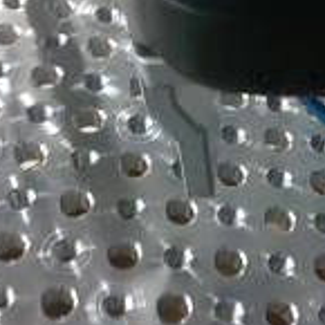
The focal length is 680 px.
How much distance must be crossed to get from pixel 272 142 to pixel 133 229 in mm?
53

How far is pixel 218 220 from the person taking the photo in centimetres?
19.4

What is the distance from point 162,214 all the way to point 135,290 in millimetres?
23

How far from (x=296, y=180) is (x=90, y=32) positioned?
82 mm

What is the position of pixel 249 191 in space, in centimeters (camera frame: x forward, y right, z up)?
(19.9, 2.5, -0.9)

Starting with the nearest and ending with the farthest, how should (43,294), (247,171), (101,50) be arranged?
(43,294), (247,171), (101,50)

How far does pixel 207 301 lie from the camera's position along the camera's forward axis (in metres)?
0.181

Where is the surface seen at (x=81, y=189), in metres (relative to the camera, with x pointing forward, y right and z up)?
(0.196, -0.022, -0.007)

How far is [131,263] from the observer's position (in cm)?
18.9

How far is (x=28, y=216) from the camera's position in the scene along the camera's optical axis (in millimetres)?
191

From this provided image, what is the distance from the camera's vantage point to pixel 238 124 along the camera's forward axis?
0.211m

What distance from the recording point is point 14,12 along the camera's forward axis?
8.95 inches

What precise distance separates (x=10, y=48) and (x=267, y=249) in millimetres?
100

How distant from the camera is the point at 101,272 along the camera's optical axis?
18.4 cm

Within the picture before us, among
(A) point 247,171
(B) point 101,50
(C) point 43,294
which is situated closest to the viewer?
(C) point 43,294

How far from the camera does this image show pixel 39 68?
217 millimetres

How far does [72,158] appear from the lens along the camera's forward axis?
0.662ft

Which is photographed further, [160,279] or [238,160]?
[238,160]

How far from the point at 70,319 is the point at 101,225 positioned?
0.087 ft

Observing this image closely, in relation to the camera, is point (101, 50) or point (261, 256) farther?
point (101, 50)

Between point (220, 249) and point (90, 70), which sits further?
point (90, 70)

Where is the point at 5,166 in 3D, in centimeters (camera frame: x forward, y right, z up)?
(19.8, -4.2, -0.1)

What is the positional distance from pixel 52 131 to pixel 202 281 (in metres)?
0.062
